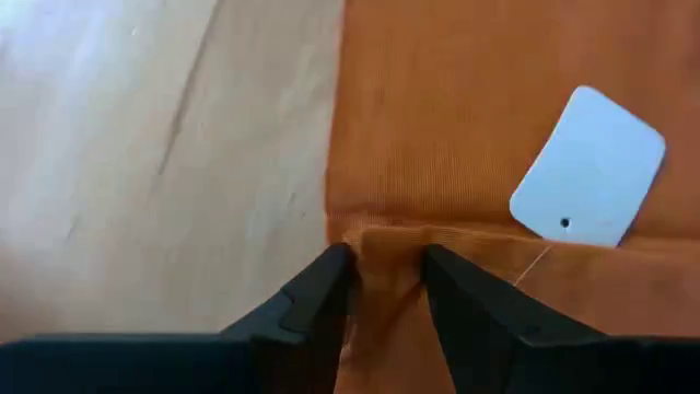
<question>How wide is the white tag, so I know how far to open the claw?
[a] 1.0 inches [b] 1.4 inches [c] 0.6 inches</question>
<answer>b</answer>
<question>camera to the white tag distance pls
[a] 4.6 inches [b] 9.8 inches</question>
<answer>a</answer>
